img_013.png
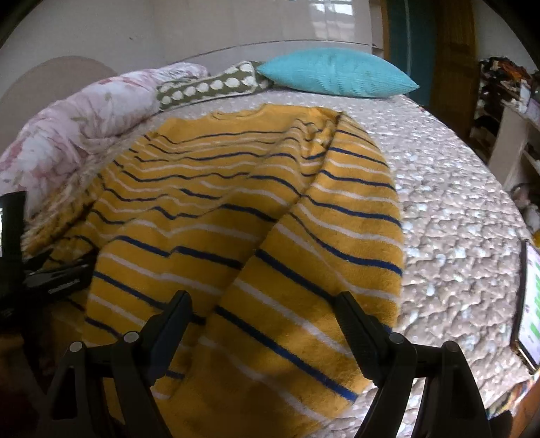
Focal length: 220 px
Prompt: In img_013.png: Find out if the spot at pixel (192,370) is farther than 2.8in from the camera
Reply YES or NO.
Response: YES

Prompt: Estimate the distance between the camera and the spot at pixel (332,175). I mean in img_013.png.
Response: 8.2in

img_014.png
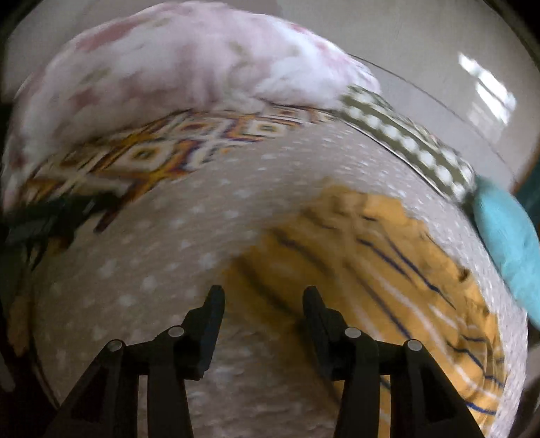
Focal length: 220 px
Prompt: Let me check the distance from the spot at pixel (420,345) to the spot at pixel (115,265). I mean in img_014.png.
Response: 8.3in

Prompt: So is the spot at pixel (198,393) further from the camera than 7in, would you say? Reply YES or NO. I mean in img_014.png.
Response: NO

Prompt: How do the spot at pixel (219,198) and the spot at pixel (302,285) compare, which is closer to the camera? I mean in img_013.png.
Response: The spot at pixel (302,285)

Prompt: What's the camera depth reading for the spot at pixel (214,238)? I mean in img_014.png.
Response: 7.6in

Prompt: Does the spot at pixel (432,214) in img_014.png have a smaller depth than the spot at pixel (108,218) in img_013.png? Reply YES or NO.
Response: NO

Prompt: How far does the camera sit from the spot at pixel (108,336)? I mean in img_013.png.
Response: 4.3in

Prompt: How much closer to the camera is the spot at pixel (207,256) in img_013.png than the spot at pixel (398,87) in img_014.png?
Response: 50.2in

